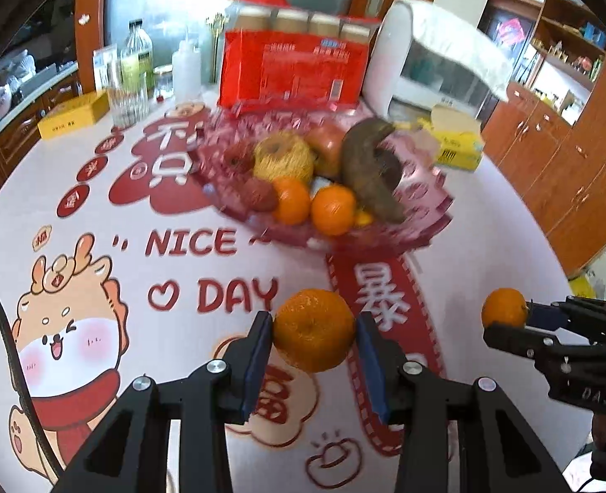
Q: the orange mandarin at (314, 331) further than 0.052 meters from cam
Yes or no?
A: yes
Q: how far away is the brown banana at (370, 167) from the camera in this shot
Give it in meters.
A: 0.223 meters
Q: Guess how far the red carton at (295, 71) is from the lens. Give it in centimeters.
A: 38.1 centimeters
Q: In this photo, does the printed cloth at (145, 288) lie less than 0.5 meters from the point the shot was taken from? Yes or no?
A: yes
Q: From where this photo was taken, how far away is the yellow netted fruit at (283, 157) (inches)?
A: 9.4 inches
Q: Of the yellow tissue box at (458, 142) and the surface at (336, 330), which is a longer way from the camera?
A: the yellow tissue box at (458, 142)
